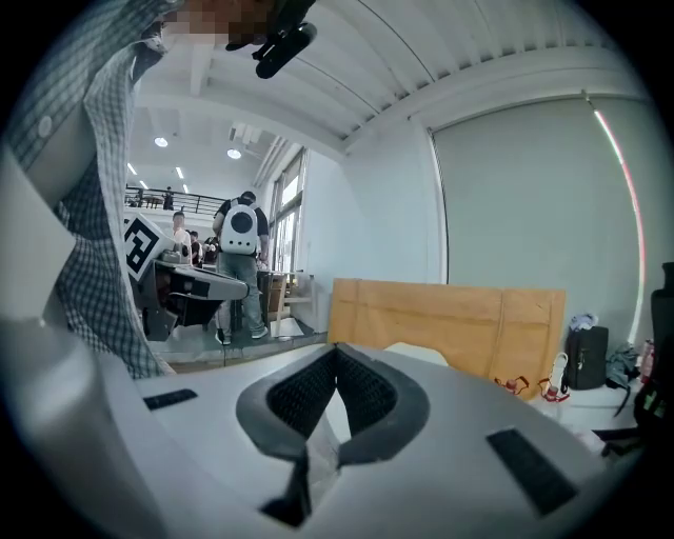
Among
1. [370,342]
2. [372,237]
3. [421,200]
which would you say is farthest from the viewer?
[372,237]

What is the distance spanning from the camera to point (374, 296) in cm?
142.3

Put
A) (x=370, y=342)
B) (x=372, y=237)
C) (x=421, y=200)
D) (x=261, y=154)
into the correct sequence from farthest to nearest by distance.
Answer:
(x=261, y=154)
(x=372, y=237)
(x=370, y=342)
(x=421, y=200)

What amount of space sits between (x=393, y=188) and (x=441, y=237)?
0.658 meters

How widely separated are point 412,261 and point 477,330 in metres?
0.697

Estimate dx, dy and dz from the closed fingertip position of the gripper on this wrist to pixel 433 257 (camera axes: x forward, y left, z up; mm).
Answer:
(978, -727, 130)

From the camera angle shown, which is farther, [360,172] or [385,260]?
[360,172]

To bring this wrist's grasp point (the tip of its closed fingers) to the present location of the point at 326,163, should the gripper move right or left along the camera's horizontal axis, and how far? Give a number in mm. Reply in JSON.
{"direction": "left", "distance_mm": 157}

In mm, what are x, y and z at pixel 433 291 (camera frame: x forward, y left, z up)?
(1029, -687, -168)

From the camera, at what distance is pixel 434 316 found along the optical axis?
1.006m

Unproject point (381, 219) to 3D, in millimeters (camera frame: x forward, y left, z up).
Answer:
(1494, -437, 474)

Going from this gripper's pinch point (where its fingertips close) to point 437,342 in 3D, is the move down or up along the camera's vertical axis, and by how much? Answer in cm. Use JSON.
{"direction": "down", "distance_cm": 48.3}

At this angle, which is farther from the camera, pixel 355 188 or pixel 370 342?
pixel 355 188

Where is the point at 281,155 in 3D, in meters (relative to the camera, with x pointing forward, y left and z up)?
(4.311, 1.773, 3.596)

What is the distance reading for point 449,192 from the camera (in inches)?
43.76

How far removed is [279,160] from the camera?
4484 mm

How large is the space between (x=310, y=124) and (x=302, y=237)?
176.7cm

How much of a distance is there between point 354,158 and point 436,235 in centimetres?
147.4

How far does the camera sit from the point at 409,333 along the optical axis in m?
1.139

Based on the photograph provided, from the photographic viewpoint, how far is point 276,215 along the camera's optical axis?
4838 mm

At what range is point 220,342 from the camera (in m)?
1.270

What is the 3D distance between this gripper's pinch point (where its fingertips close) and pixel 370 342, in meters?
1.482

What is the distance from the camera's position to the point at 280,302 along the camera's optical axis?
5.446ft

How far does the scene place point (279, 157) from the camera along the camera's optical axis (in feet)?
14.604

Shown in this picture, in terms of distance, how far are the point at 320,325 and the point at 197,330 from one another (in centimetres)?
148.9

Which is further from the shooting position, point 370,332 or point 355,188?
point 355,188

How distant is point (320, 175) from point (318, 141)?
79.5 centimetres
